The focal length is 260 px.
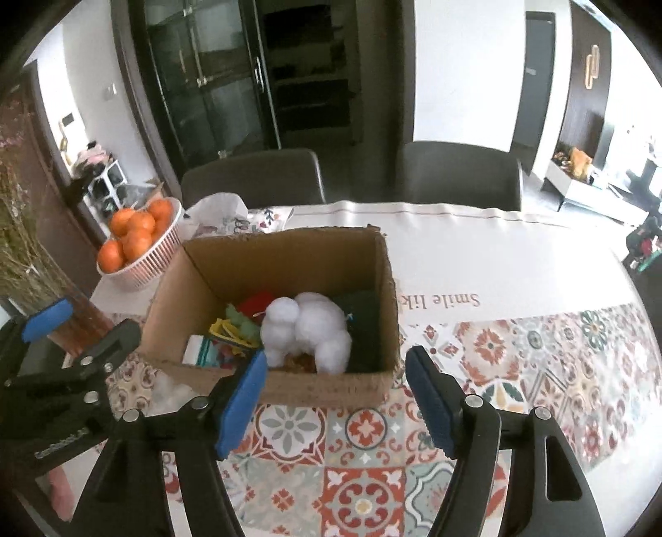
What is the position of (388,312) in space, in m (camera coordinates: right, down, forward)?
(0.045, 0.023, 0.210)

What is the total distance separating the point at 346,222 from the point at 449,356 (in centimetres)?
31.6

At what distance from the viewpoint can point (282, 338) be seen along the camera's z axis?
24.3 cm

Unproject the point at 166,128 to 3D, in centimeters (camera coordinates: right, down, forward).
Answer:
(-105.4, -97.7, 111.0)

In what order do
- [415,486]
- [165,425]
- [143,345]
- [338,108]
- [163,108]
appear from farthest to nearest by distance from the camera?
1. [338,108]
2. [163,108]
3. [415,486]
4. [143,345]
5. [165,425]

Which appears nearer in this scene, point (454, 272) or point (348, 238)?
point (348, 238)

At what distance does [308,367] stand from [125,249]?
42.5cm

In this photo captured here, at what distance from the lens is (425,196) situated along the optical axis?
1.798ft

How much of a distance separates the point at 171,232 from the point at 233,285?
10.17 inches

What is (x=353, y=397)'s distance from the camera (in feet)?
0.694

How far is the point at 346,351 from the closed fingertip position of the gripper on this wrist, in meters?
0.090

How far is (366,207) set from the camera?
1.724 ft

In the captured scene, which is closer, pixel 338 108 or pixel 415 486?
pixel 415 486

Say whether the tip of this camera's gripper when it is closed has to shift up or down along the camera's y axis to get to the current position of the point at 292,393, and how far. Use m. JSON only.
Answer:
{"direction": "down", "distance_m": 0.060}

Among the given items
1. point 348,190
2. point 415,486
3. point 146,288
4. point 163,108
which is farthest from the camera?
point 348,190

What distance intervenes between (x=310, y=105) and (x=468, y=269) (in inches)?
118.87

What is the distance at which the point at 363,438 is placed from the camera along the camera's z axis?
0.258 m

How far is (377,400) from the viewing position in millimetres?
232

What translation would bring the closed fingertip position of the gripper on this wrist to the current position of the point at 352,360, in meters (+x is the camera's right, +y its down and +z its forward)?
(0.019, 0.052, 0.157)

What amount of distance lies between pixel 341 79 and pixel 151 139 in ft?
7.300

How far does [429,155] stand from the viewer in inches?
20.20

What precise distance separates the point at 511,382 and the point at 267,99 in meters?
1.486

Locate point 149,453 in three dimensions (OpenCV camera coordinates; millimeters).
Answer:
(-63, 58, 55)

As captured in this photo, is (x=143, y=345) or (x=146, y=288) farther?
(x=146, y=288)

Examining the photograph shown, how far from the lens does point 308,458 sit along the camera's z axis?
0.809 feet

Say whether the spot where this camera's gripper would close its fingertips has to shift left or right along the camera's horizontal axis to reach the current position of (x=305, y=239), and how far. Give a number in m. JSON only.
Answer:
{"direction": "left", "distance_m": 0.031}

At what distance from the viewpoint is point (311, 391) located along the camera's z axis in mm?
199
